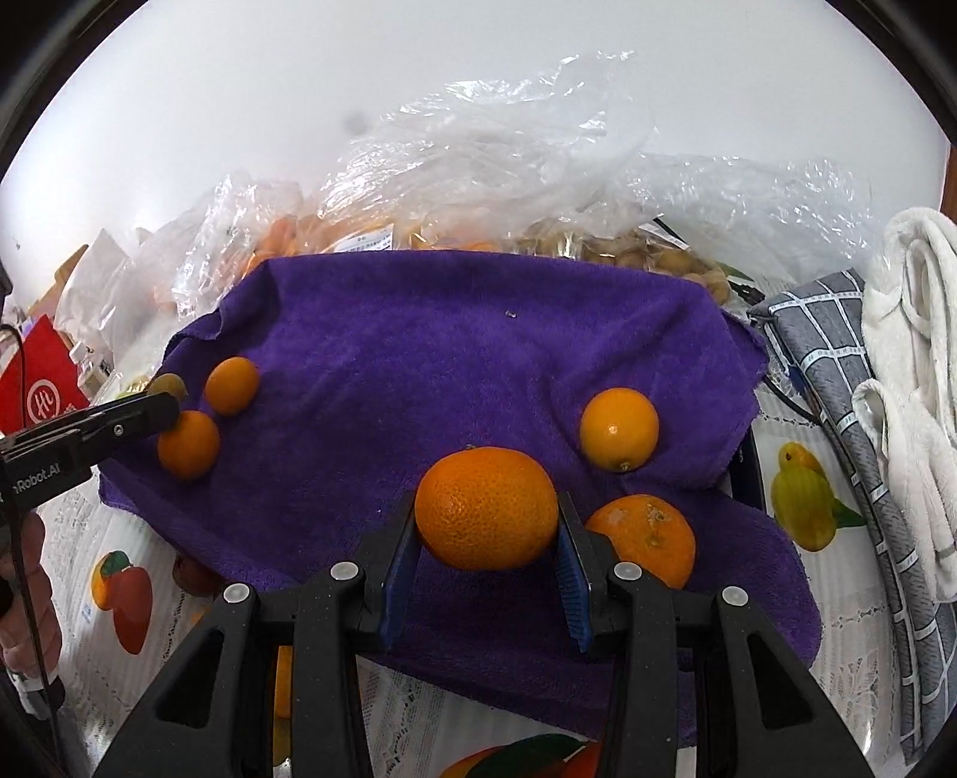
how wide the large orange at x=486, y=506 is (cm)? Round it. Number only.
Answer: 4
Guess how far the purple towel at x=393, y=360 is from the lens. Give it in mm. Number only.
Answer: 202
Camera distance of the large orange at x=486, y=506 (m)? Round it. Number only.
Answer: 0.09
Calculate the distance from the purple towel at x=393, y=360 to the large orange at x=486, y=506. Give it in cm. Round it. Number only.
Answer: 13
